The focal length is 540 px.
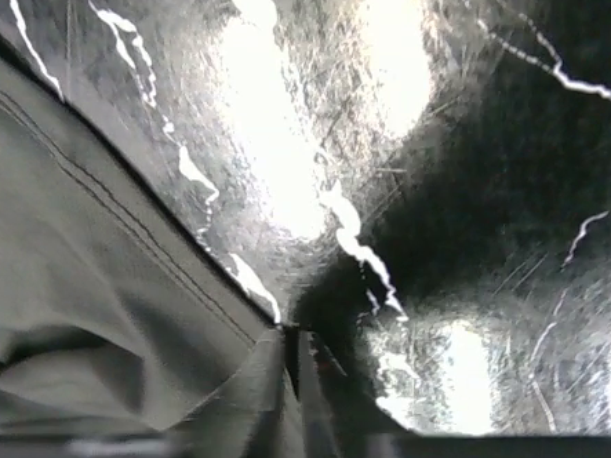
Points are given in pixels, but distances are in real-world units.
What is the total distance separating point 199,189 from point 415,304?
61mm

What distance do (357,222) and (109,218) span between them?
0.079m

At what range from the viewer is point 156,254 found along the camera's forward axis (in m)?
0.159

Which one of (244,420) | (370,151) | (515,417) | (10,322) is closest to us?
(244,420)

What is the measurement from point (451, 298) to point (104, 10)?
9.9 centimetres

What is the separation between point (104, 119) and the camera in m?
0.140

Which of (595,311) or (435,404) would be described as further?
(435,404)

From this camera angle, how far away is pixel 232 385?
0.102 metres

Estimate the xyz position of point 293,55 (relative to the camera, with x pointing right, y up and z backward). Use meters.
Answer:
(-0.002, 0.033, -0.105)

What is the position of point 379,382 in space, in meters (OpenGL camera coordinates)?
(0.021, -0.043, -0.147)

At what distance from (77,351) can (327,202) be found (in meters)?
0.151

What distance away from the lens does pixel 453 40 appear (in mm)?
90

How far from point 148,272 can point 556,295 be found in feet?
0.375

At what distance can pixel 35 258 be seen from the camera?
0.642 feet

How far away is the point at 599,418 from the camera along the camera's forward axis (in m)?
0.117

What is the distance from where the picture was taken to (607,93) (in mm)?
82

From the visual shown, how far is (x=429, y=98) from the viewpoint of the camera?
9.6 centimetres

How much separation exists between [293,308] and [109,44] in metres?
0.079

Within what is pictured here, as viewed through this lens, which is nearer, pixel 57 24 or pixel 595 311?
pixel 595 311

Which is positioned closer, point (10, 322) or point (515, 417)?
point (515, 417)

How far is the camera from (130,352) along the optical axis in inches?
7.78

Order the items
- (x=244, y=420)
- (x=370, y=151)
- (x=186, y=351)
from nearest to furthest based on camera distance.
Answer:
(x=244, y=420), (x=370, y=151), (x=186, y=351)

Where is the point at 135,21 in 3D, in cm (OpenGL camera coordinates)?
(-3.6, 4.4, -11.8)
